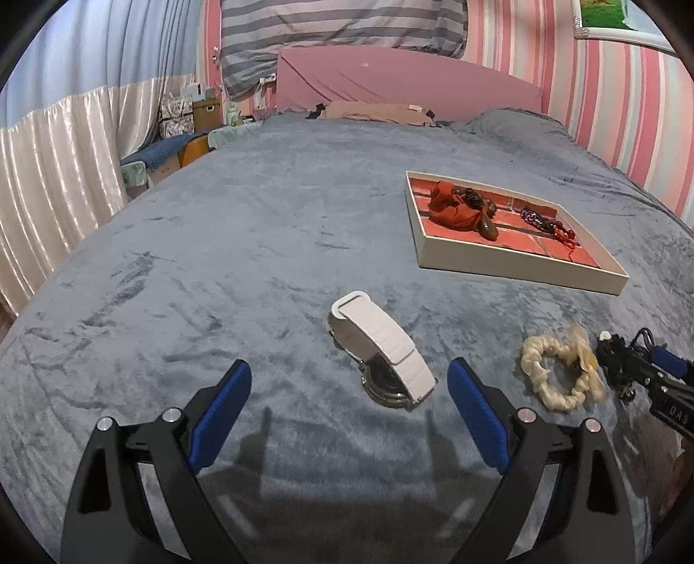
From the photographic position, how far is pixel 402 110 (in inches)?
56.37

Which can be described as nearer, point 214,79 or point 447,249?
point 447,249

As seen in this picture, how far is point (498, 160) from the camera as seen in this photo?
78.5 centimetres

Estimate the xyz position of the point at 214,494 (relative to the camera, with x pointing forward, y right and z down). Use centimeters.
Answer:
(9.9, -7.4, 11.6)

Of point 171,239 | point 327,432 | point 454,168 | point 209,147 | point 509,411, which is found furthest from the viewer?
point 209,147

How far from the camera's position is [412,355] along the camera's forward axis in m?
0.154

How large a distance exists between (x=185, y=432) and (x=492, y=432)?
0.098 meters

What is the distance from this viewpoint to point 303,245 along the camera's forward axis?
284 mm

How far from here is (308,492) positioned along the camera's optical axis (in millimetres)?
109

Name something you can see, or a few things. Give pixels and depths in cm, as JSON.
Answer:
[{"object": "cream flower scrunchie", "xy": [562, 369], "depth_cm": 15.9}, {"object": "white-strapped watch", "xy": [382, 352], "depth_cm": 15.0}, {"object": "pink headboard", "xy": [404, 83], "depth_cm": 140.9}]

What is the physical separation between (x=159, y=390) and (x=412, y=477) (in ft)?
0.570

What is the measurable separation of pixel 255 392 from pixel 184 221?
29.8 centimetres

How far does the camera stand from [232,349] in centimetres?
17.8

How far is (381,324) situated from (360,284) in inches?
3.25

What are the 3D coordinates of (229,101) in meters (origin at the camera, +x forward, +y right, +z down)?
(1.594, -0.941, -1.445)

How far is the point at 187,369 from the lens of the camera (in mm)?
160

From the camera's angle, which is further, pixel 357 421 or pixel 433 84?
pixel 433 84

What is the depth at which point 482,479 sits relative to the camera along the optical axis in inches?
4.35
